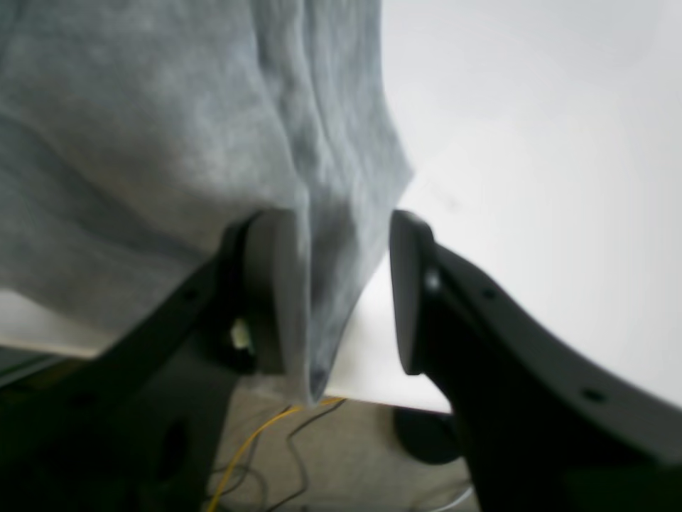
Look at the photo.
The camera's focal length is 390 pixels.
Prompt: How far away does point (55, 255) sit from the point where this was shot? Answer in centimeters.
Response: The camera is 12.5 cm from point (55, 255).

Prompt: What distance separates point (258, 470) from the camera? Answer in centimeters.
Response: 90.5 cm, roughly.

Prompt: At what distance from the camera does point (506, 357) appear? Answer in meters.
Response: 0.063 m or so.

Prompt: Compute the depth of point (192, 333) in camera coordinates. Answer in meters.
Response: About 0.071 m from the camera.

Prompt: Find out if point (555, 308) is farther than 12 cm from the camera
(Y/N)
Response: Y

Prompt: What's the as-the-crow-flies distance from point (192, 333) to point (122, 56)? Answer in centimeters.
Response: Straight line: 9.8 cm.

